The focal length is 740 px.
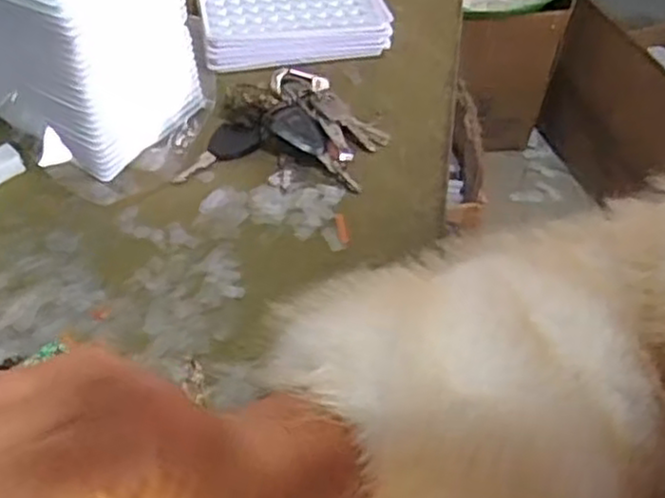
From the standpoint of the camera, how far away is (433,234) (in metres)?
0.43

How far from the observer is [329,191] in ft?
1.45

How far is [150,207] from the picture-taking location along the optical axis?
426 mm

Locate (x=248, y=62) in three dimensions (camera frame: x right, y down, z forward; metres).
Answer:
(-0.059, -0.130, 0.503)

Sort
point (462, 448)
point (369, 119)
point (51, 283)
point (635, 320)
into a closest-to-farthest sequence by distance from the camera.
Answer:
1. point (462, 448)
2. point (635, 320)
3. point (51, 283)
4. point (369, 119)

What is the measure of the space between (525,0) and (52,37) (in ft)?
3.43

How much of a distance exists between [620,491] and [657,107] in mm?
1212

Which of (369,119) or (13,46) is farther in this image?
(369,119)

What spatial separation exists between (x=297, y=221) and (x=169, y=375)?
0.12 meters

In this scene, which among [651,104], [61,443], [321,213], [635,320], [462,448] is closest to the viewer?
[61,443]

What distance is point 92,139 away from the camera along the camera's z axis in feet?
1.37

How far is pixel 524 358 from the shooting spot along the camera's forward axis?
28.6 centimetres

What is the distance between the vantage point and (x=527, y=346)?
0.949 feet

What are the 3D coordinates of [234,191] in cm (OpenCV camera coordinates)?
(-6.0, -3.5, 43.8)

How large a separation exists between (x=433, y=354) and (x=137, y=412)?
4.74 inches

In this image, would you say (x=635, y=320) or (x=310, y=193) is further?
(x=310, y=193)

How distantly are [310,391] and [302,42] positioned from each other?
0.29 meters

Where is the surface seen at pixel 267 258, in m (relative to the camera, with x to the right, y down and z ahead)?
(-0.037, 0.005, 0.406)

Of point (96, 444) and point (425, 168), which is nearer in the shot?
point (96, 444)

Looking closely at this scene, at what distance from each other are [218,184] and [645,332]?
249mm

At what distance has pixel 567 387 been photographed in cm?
29.0

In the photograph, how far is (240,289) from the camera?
0.39 m

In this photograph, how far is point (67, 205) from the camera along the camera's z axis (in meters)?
0.42
